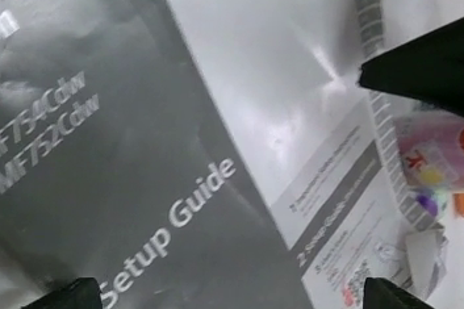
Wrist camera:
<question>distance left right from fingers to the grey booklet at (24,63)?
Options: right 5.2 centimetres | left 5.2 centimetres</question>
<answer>left 5.2 centimetres</answer>
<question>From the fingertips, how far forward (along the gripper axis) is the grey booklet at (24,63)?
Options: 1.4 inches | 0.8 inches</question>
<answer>1.4 inches</answer>
